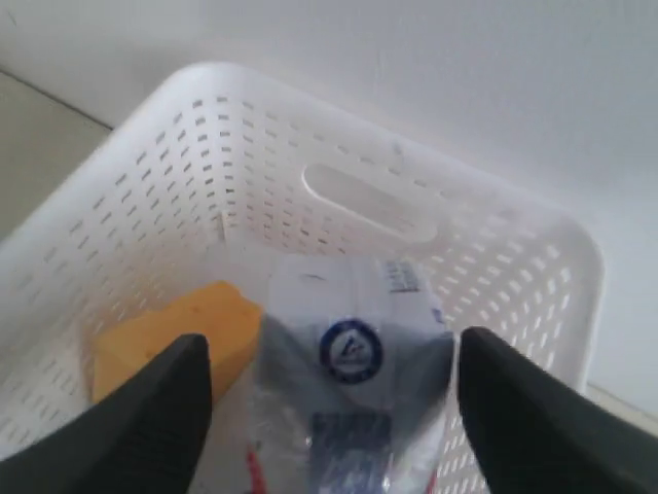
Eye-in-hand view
In terms of distance from the camera, does the point at (621, 314) exceed the point at (550, 192)? Yes.
In terms of distance from the camera, does the point at (653, 166) exceed the point at (249, 55)? No.
In terms of distance from the camera, does the point at (193, 167) exceed the point at (623, 38)? Yes.
